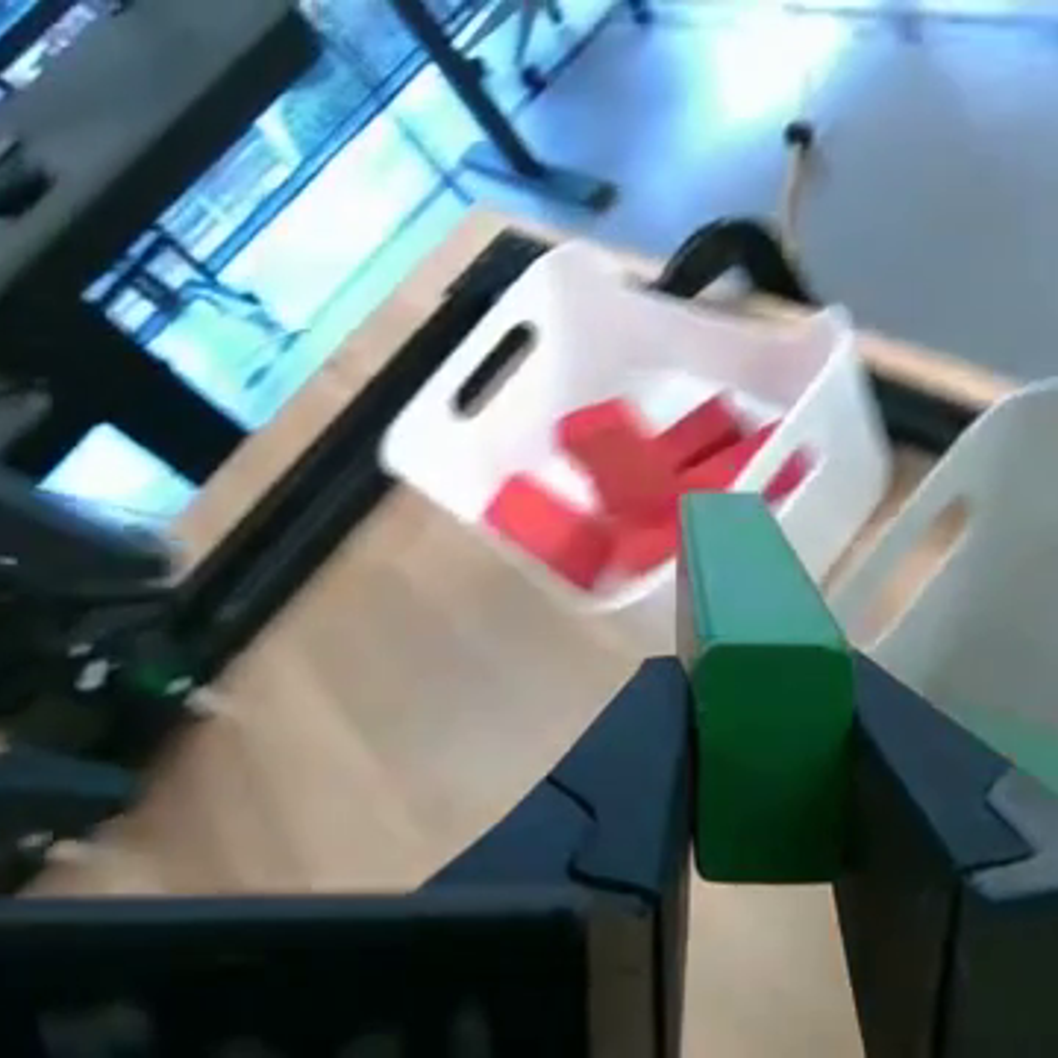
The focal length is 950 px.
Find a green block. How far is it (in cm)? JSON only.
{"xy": [762, 636], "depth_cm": 8.7}
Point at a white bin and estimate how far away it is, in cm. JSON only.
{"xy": [630, 342], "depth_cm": 48.1}
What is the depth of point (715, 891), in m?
0.330
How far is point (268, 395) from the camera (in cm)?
256.0
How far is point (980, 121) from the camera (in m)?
1.893
